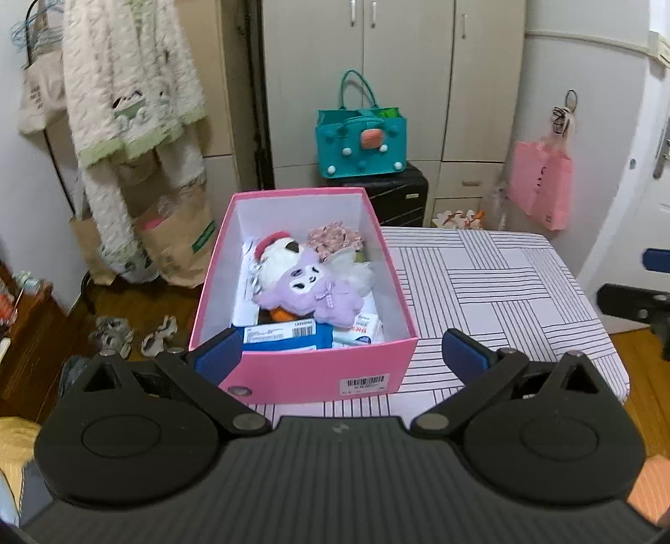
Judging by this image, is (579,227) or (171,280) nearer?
(579,227)

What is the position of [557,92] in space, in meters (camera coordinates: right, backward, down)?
(0.802, -0.806, -0.605)

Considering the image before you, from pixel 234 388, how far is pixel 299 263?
17.2 centimetres

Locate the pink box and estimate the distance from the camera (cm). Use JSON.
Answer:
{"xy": [310, 372], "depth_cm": 26.3}

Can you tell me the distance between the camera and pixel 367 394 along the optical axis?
1.013 feet

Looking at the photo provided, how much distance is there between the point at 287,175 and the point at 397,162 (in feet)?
1.392

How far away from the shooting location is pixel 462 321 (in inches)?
15.71

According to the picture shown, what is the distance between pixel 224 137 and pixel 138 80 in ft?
1.663

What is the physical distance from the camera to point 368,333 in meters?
0.356

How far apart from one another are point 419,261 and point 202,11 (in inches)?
44.10

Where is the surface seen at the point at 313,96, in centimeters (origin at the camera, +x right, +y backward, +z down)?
(-8.5, -97.8, -56.4)

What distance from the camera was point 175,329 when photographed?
1083 millimetres

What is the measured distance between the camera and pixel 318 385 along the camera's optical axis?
28.3 cm

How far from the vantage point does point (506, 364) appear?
0.082m

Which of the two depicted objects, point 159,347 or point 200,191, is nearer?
point 159,347

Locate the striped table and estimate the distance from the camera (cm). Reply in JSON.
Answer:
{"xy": [481, 288], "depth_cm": 44.7}

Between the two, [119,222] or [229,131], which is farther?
[229,131]

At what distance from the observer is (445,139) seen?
1.144 metres

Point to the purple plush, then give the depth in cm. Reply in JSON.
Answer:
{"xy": [314, 288], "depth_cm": 34.7}

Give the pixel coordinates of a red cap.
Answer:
(264,245)

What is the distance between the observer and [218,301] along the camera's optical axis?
337 millimetres
